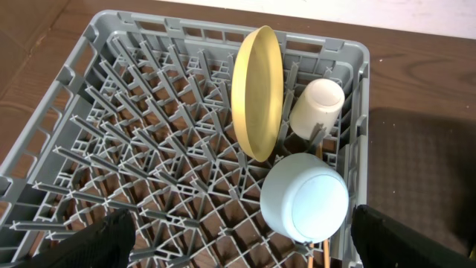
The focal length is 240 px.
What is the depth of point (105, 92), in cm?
47.9
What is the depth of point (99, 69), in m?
0.474
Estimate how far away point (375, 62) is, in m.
0.491
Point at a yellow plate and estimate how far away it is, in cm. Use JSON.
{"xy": [256, 84], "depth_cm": 37.3}
